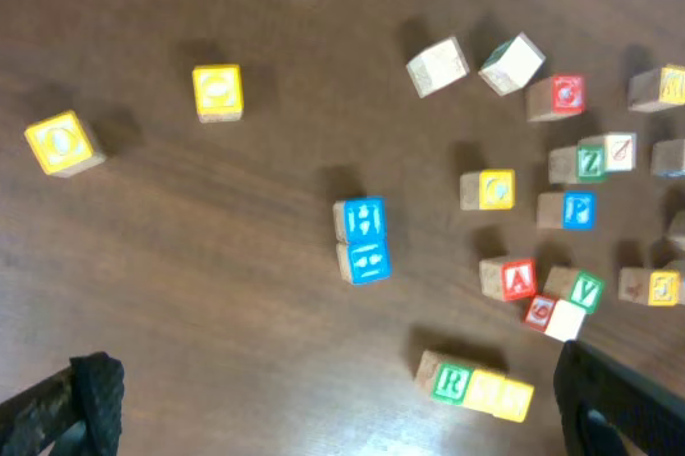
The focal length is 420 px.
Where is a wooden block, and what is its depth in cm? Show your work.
Location: (437, 67)
Edges: (412, 79), (461, 54)
Span in pixels = sqrt((461 - 412)**2 + (79 - 54)**2) = 55 px
Real span ~ 4.1 cm
Depth = focal length * real span / span in pixels = 420 * 4.1 / 55 = 31.3 cm
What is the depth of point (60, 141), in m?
0.262
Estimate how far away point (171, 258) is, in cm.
30.9
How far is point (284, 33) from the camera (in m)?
0.322
